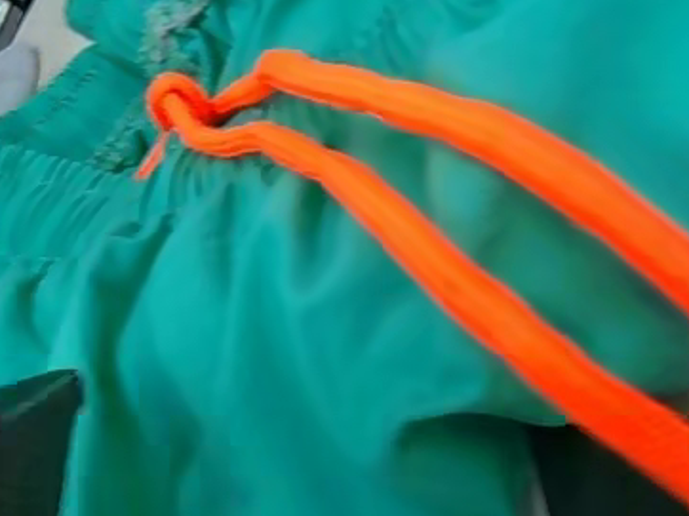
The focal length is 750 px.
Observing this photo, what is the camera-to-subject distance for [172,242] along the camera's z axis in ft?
0.378

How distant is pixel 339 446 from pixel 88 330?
2.15 inches

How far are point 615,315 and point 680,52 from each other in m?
0.028

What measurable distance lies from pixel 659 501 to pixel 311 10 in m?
0.105

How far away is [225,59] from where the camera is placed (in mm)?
155

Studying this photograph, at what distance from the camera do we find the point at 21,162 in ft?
0.623

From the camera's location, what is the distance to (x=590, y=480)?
7.1cm

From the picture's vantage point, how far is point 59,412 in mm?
86

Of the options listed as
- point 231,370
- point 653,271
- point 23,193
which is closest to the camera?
point 653,271

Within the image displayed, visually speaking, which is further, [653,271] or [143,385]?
[143,385]

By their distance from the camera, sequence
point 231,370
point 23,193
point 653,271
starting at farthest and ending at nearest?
1. point 23,193
2. point 231,370
3. point 653,271

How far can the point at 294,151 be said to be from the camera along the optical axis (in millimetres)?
99

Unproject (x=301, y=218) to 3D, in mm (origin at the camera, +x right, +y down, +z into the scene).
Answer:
(-6, -5, 97)

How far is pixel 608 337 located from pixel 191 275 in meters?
0.060

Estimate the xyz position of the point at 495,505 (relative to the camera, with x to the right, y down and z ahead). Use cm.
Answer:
(1.7, 2.8, 8.3)

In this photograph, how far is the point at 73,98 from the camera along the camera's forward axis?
196mm

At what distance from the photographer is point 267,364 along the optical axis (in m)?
0.092

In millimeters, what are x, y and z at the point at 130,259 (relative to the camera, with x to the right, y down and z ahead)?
(-37, 0, 126)

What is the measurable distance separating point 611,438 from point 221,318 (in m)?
0.054

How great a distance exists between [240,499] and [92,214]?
0.091 meters

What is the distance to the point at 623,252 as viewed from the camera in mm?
70

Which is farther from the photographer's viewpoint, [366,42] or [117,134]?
[117,134]

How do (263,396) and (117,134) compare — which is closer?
(263,396)
